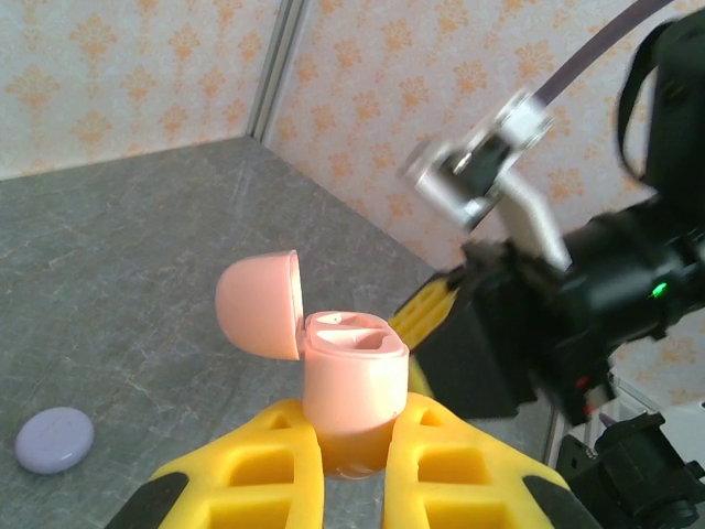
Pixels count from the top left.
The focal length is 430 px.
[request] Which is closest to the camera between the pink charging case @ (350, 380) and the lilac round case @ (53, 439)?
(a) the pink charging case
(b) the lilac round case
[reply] (a)
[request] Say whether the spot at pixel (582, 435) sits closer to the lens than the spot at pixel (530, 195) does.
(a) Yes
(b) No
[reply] (b)
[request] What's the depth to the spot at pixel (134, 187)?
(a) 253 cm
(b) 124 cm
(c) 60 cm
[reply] (c)
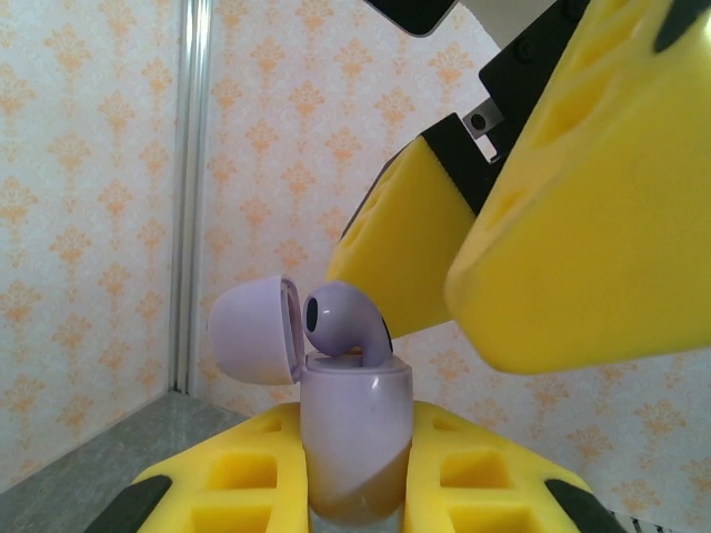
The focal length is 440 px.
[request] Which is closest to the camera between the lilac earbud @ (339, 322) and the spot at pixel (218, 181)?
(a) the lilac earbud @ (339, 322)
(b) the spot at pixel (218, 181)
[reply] (a)
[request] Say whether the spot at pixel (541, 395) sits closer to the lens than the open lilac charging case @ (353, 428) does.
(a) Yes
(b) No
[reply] (b)
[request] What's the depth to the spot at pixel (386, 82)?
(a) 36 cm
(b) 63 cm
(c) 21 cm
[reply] (b)
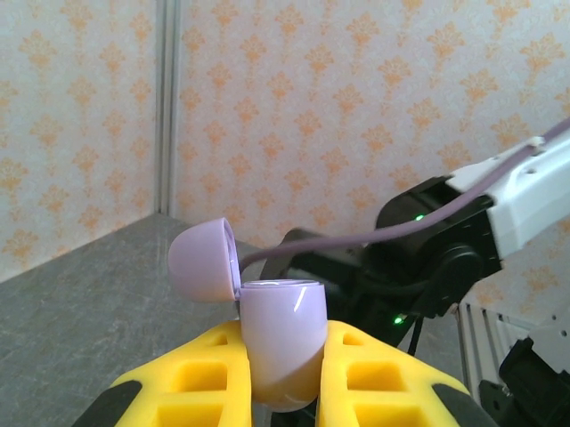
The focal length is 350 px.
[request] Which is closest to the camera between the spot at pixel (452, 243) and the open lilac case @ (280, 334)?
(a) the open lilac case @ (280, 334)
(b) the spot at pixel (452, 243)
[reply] (a)
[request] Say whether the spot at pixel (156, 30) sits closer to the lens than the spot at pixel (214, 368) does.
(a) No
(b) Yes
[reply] (a)
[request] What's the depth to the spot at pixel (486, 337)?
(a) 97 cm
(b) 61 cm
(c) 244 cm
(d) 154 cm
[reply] (b)
